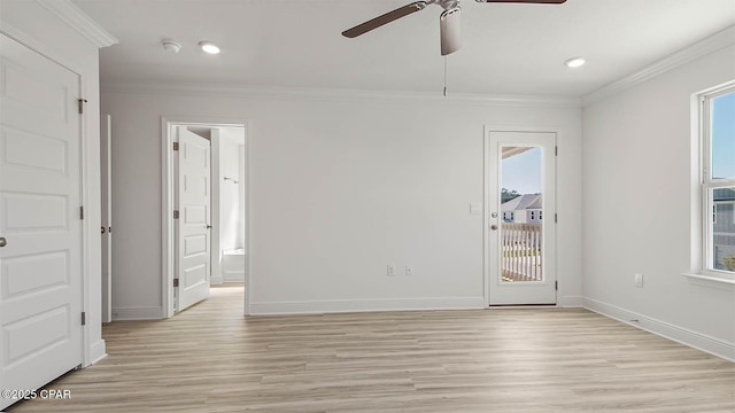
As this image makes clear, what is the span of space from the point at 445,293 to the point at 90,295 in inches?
129

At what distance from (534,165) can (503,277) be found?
1377 mm

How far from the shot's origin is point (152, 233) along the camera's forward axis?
3607 mm

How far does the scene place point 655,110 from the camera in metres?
3.19

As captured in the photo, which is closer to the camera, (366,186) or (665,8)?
(665,8)

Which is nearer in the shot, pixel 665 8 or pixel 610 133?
pixel 665 8

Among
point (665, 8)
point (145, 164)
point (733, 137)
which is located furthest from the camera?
point (145, 164)

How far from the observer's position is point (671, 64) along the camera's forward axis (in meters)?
3.00

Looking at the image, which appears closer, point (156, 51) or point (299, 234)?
point (156, 51)

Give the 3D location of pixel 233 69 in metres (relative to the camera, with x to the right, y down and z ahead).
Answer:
(-1.27, -1.30, 3.27)

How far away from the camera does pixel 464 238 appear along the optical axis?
13.1 feet

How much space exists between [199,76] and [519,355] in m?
3.82

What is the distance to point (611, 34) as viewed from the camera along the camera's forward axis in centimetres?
262

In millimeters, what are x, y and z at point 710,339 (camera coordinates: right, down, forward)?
(2706, 1047, 2725)

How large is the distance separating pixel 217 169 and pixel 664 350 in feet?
19.0

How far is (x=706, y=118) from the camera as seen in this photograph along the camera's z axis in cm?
285

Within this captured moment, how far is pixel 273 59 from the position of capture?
10.0 feet

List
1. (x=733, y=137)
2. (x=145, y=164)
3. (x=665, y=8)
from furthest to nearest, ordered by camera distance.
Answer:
(x=145, y=164) > (x=733, y=137) > (x=665, y=8)

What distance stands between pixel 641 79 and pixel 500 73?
52.4 inches

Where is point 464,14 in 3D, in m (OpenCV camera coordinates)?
(0.66, -1.31, 2.36)

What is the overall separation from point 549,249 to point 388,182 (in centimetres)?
207

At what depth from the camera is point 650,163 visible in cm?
323

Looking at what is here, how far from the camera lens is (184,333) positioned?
10.4 ft
